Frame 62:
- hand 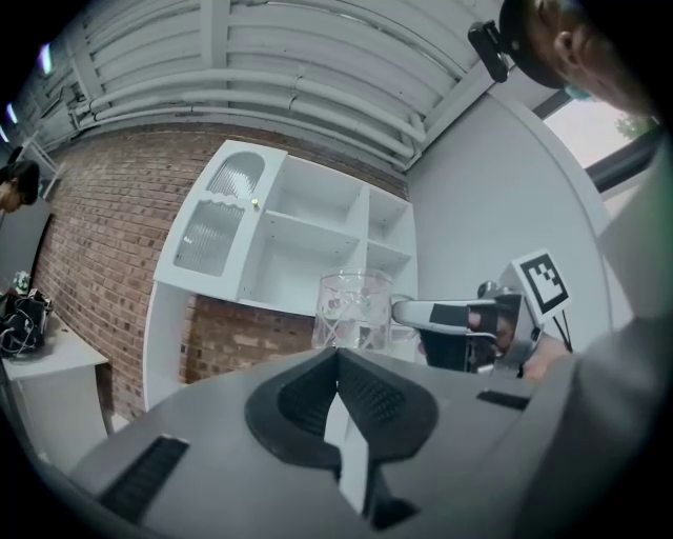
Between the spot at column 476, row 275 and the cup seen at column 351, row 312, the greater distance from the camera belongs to the spot at column 476, row 275.
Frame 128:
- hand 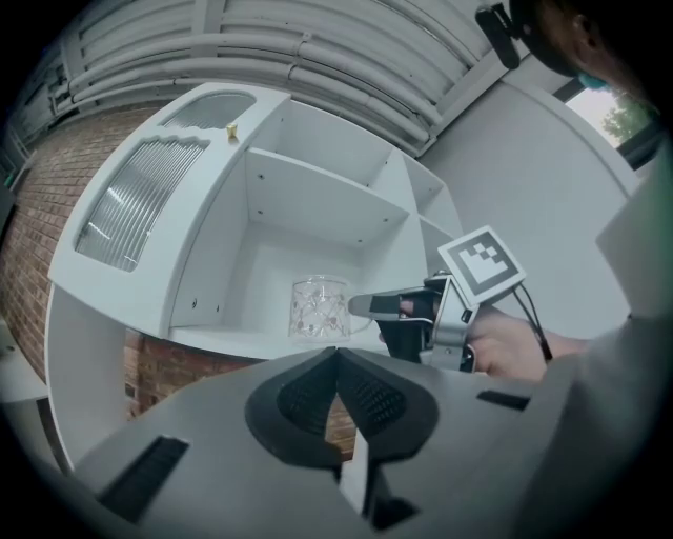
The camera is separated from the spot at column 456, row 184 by 85 centimetres.
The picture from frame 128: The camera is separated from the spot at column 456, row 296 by 11 centimetres.
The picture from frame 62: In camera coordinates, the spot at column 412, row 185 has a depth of 133 centimetres.
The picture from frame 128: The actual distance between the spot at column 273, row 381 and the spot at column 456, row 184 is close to 132 centimetres.
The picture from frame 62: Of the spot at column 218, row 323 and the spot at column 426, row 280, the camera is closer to the spot at column 218, row 323.
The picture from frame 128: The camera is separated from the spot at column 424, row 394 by 5 centimetres.
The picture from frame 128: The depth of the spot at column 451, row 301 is 11 centimetres.
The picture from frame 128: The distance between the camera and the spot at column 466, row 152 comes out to 77 centimetres.
